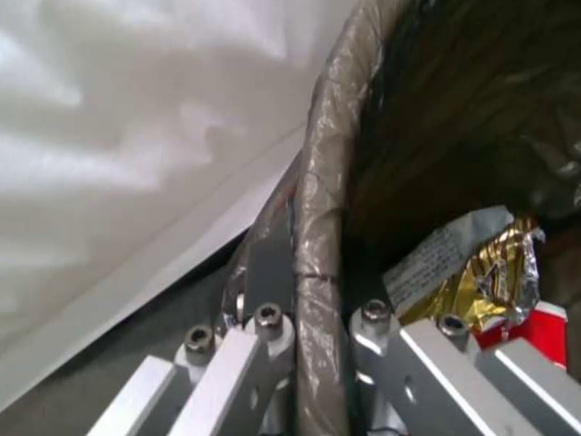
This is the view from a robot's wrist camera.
Question: quick q: the spot at pixel (11, 144) farther from cam than the spot at pixel (98, 248)?
Answer: no

Question: Which is nearer in depth, the spot at pixel (187, 45) or the spot at pixel (488, 14)?
Answer: Closer: the spot at pixel (488, 14)

Question: What's the distance to the spot at pixel (389, 83) from the camera position?
Answer: The spot at pixel (389, 83) sits about 0.137 m away.

Question: Not the pixel distance, the real one: how far is the spot at pixel (187, 45) from the spot at pixel (389, 83)?
Answer: It's about 0.132 m.

Question: Between the spot at pixel (134, 74) and the spot at pixel (148, 203), which is further from where the shot was taken?
Answer: The more distant is the spot at pixel (148, 203).

Question: Judging from the image, how far is the spot at pixel (98, 248) from the spot at pixel (11, 144)?
Answer: The distance is about 0.075 m.

